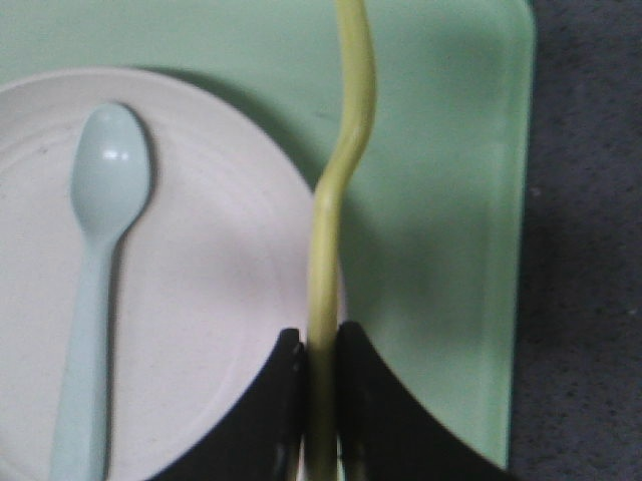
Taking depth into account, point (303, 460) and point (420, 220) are five inches apart.
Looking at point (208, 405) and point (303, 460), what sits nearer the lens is point (303, 460).
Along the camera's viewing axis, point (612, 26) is eight inches out.
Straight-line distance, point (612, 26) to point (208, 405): nine inches.
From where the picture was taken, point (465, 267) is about eight inches away.
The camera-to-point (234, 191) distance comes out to eight inches.
